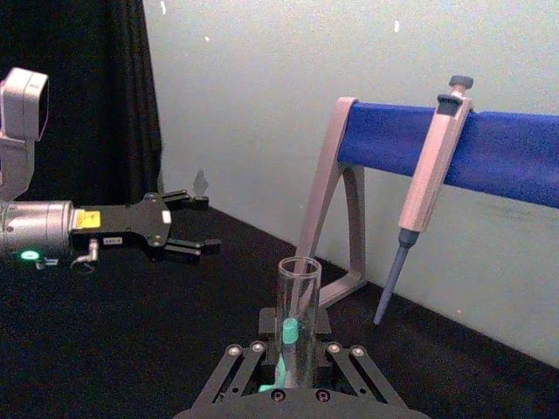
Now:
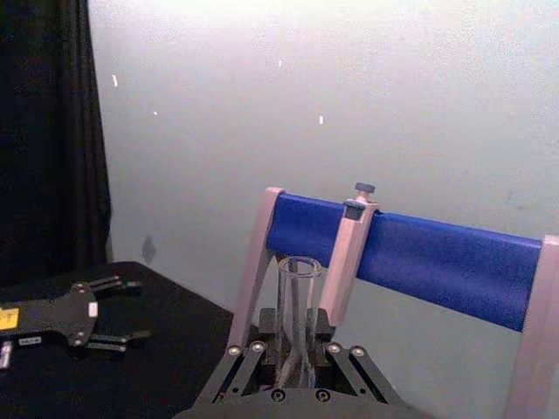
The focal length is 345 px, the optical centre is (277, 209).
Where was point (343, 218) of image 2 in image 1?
[436, 115]
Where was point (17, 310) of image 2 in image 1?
[98, 212]
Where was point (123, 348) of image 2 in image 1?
[198, 252]
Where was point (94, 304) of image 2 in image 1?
[167, 212]
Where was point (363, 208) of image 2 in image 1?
[460, 102]
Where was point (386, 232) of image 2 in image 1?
[482, 132]
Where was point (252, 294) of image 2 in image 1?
[322, 209]
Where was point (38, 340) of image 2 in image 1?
[120, 240]
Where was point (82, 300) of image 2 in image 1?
[155, 208]
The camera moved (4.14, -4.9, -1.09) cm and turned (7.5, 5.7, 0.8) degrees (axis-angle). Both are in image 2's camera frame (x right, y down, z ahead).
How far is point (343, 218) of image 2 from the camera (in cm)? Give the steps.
Same point in image 1: (436, 115)
Lens distortion: small
Corrected for the turn = (436, 115) rotated by (-7.5, -5.7, -0.8) degrees = (392, 163)
Disparity in y = 163 - 218 = -55 px
Pixels from centre = 163 - 209 = -46 px
Depth = (focal length * move down - pixels from centre * move ahead) / disparity = (345 * (-4.9) - (-46) * (-1.09)) / (-55) = (-1690.5 - 50.14) / (-55) = -1740.64 / (-55) = 31.6 cm
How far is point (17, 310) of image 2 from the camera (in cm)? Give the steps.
Same point in image 1: (98, 212)
Lens distortion: small
Corrected for the turn = (98, 212) rotated by (-7.5, -5.7, -0.8) degrees = (50, 262)
Disparity in y = 262 - 310 = -48 px
Pixels from centre = 262 - 209 = 53 px
Depth = (focal length * move down - pixels from centre * move ahead) / disparity = (345 * (-4.9) - 53 * (-1.09)) / (-48) = (-1690.5 - (-57.77)) / (-48) = -1632.73 / (-48) = 34.0 cm
